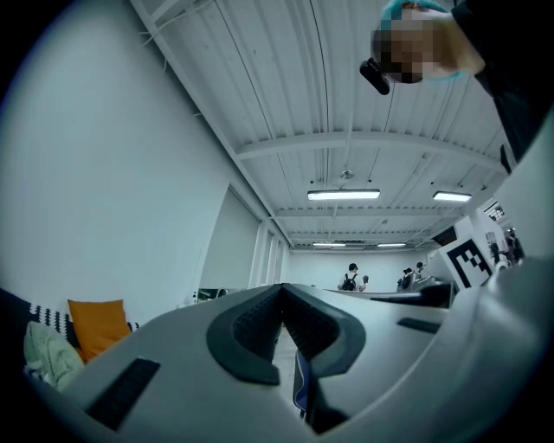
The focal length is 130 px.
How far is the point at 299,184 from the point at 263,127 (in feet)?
4.00

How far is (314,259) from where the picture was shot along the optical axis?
4.54 m

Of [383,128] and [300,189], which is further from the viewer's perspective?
[300,189]

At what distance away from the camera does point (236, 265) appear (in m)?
2.27

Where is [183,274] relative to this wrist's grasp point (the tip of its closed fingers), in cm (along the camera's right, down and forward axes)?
(-96.5, 49.7, 95.8)

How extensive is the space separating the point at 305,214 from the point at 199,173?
2426 mm

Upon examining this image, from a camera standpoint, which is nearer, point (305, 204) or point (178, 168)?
point (178, 168)

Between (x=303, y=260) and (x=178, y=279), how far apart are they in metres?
4.16

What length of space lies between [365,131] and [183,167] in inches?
82.54

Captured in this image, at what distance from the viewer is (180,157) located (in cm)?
105.4

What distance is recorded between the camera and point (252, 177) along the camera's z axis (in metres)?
2.12

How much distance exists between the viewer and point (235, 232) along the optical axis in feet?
7.51

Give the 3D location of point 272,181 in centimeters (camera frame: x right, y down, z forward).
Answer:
(-14.0, -71.3, 238.6)

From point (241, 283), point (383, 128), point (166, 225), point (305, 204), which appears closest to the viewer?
point (166, 225)

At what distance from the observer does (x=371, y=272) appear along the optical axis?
4025 mm

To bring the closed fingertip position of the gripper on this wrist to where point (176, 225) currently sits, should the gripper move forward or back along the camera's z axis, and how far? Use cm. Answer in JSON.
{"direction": "forward", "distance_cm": 93.7}

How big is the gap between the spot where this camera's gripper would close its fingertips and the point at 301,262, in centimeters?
480.1

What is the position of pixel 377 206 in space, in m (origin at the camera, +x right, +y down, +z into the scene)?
(2.282, -0.302, 2.628)

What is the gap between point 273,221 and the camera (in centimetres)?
375.4

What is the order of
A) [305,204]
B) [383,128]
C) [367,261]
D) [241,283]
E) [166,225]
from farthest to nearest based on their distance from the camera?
[367,261] > [305,204] > [241,283] > [383,128] > [166,225]

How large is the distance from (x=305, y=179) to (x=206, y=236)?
179.8 cm

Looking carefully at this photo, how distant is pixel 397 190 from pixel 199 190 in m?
3.33

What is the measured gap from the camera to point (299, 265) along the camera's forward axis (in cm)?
456.8

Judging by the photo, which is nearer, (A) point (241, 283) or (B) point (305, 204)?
(A) point (241, 283)

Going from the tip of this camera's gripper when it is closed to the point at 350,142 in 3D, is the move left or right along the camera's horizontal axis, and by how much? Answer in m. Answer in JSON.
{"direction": "right", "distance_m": 0.786}

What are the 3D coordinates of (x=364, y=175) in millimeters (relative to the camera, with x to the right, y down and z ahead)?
(1422, -740, 1906)

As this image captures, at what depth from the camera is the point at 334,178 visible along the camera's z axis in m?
2.12
